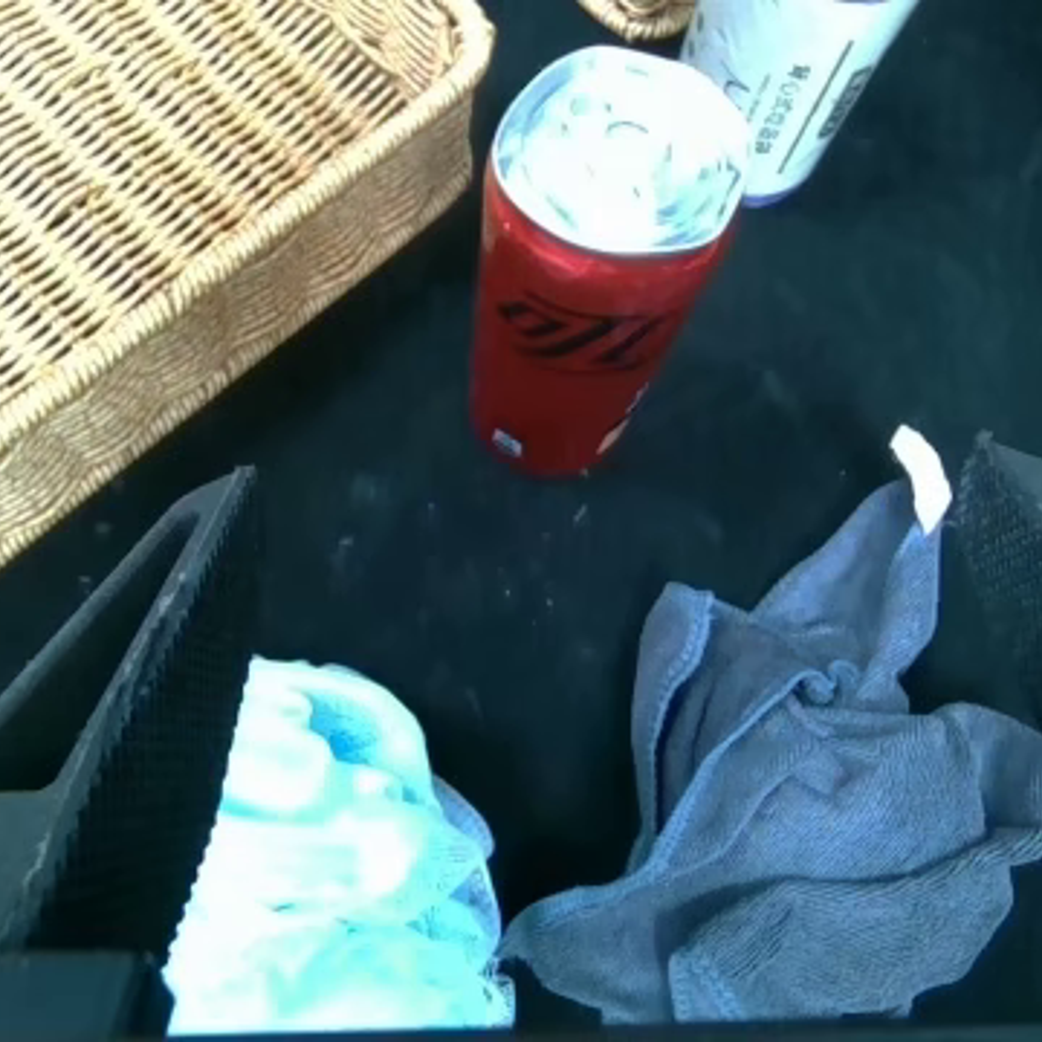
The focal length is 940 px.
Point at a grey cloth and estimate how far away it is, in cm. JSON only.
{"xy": [846, 782], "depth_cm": 26.4}
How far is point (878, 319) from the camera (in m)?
0.359
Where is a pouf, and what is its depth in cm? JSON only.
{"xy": [325, 869], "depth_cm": 20.0}
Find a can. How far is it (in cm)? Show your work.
Position in the image: (600, 261)
Endpoints: (481, 230), (698, 294)
Span in the image = sqrt((698 - 481)^2 + (294 - 230)^2) = 226 px
True span ≈ 5.0 cm
Depth = focal length * true span / span in the image = 940 * 5.0 / 226 = 20.8 cm
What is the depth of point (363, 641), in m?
0.304
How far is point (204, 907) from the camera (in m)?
0.196
